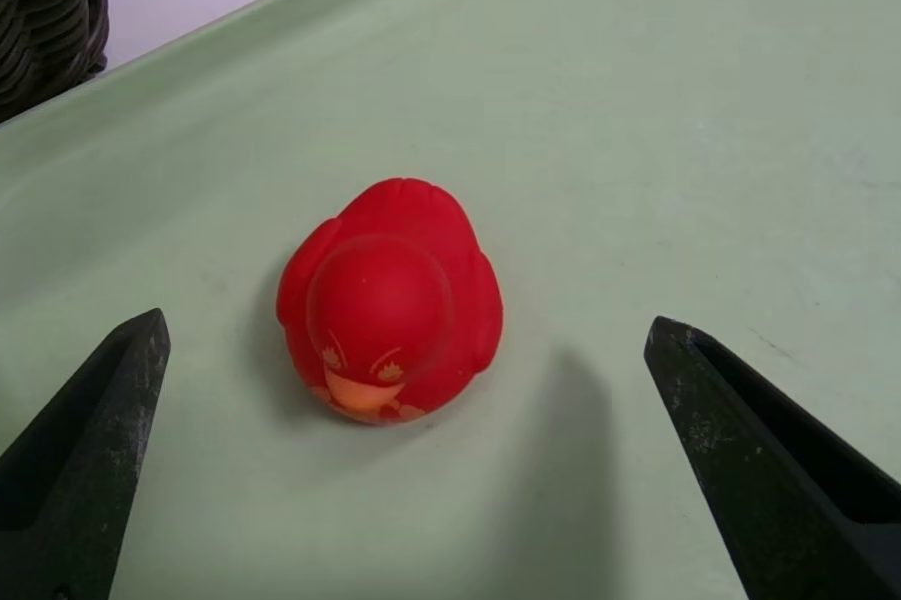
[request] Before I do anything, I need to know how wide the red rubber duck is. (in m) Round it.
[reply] Something like 0.04 m.
